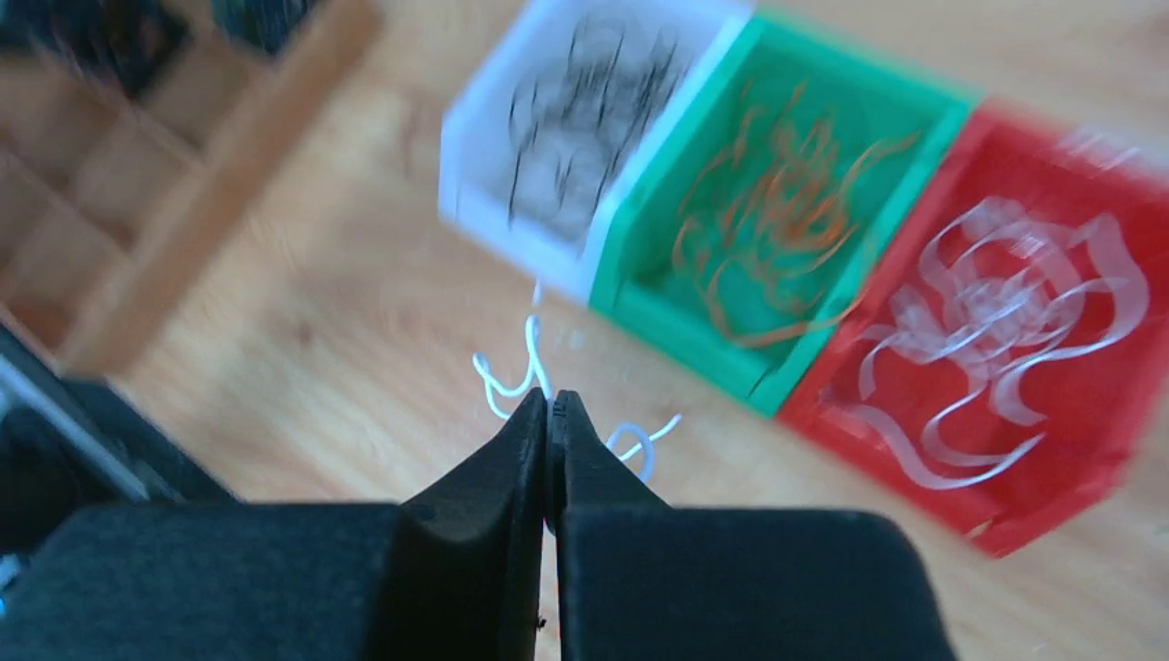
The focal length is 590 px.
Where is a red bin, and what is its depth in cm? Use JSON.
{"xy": [980, 386], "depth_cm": 31.7}
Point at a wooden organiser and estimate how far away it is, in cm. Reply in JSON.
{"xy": [131, 178], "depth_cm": 45.8}
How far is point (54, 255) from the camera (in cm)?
43.8
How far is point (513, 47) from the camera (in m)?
0.348
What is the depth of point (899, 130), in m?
0.305
